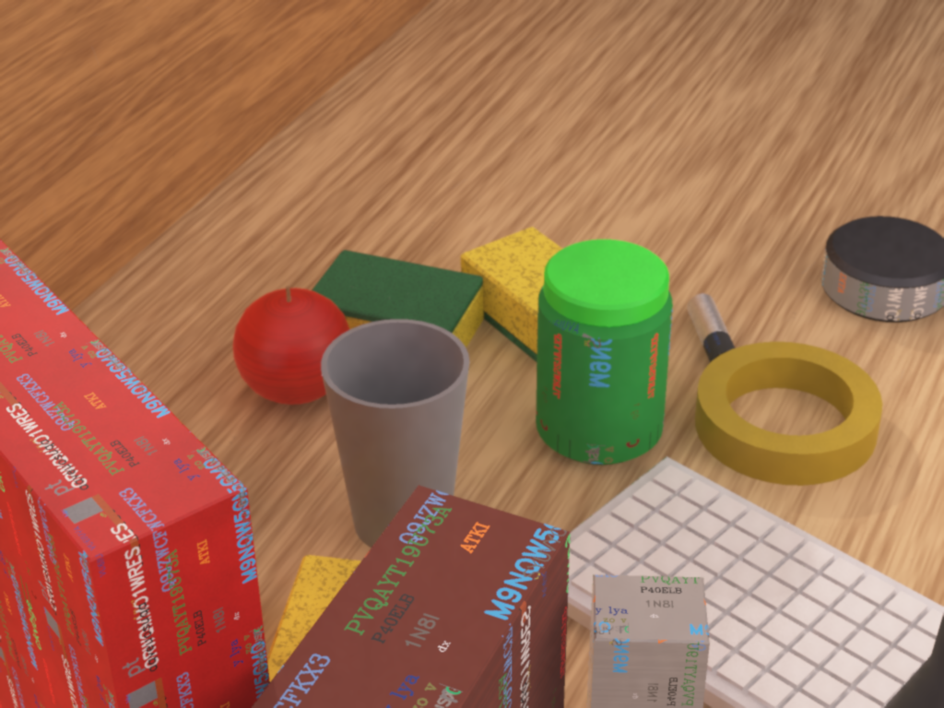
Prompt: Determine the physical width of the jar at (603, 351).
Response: 2.9 inches

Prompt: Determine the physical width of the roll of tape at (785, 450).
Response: 4.2 inches

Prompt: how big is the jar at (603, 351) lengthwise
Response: 5.2 inches

